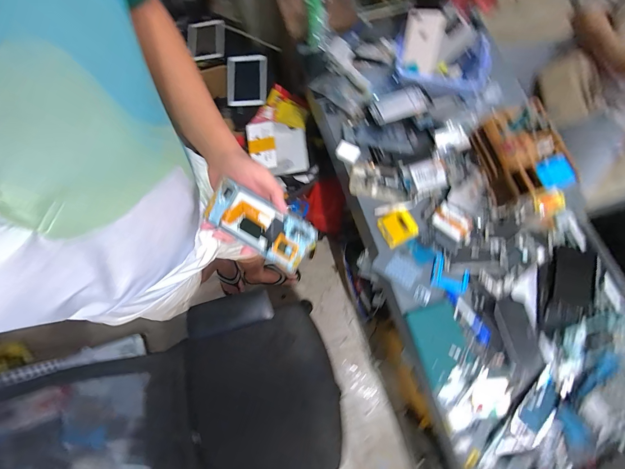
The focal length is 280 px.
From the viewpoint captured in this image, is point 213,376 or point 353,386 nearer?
point 213,376

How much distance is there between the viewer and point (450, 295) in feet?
2.14

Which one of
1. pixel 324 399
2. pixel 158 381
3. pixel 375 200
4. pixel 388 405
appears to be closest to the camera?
pixel 375 200

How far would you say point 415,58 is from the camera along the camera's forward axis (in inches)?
29.91

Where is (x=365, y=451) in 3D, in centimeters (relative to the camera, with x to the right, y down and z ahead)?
(22.2, 91.3, 118.3)

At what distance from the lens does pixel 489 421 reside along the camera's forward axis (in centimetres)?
59.9

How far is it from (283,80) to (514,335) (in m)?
1.30

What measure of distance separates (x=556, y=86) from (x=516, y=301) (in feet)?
2.57

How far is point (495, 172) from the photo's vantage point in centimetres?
66.1

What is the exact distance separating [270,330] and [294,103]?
845 mm

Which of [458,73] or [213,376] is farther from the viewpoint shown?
[213,376]

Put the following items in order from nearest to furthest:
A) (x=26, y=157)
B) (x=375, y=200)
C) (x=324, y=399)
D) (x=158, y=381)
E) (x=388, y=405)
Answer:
(x=26, y=157) → (x=375, y=200) → (x=158, y=381) → (x=324, y=399) → (x=388, y=405)

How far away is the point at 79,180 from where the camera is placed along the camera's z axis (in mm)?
210

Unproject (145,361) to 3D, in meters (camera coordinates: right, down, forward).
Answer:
(-0.468, 0.355, 0.786)

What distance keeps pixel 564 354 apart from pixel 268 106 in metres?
1.16

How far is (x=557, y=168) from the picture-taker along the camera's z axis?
0.61 m

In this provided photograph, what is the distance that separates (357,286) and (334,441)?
1.732ft

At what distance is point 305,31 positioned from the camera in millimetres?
794

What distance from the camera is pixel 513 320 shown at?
0.64 metres

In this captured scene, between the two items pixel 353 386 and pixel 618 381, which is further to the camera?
pixel 353 386

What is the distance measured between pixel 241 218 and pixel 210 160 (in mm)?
92

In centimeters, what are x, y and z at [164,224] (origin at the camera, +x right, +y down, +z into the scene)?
(-18.0, -1.2, 34.1)

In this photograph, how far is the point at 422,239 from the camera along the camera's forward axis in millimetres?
689
